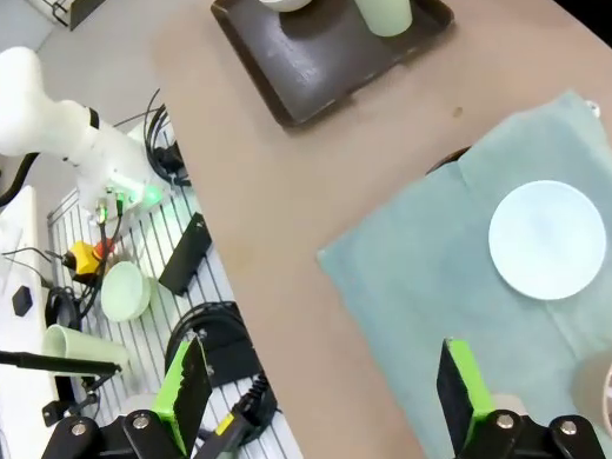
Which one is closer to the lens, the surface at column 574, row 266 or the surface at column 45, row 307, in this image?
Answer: the surface at column 574, row 266
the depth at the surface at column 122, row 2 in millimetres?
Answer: 2791 mm
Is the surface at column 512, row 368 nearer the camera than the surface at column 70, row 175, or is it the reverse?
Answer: the surface at column 512, row 368
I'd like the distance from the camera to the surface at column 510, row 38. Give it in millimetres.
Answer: 477 mm
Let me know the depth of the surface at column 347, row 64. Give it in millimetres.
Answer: 564 mm
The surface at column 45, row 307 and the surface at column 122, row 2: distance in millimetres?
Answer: 2869 mm
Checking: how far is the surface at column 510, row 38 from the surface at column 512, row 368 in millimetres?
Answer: 408 mm
